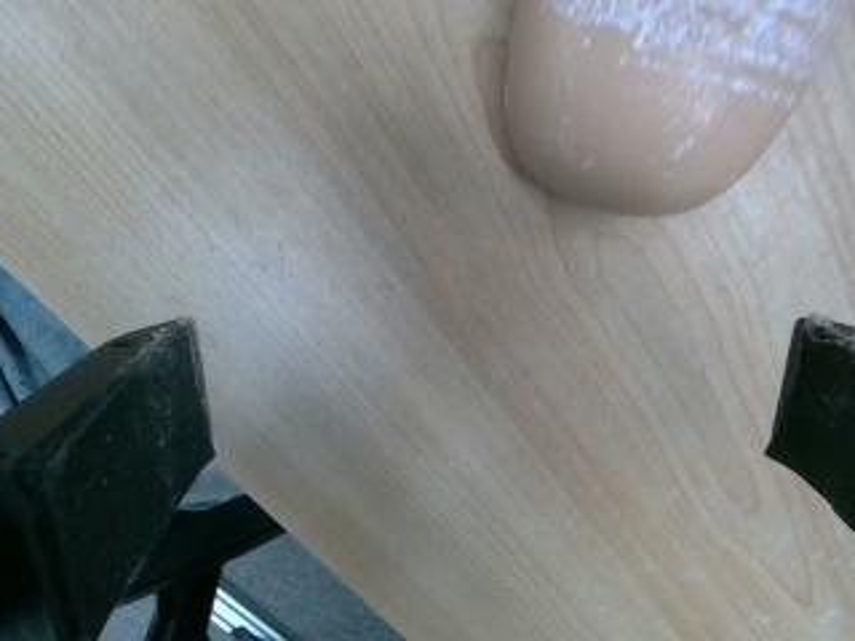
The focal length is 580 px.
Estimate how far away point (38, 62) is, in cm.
12.5
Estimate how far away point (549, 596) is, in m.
0.192
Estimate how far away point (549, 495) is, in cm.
17.4
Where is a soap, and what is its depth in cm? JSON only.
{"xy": [663, 105], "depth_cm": 10.3}
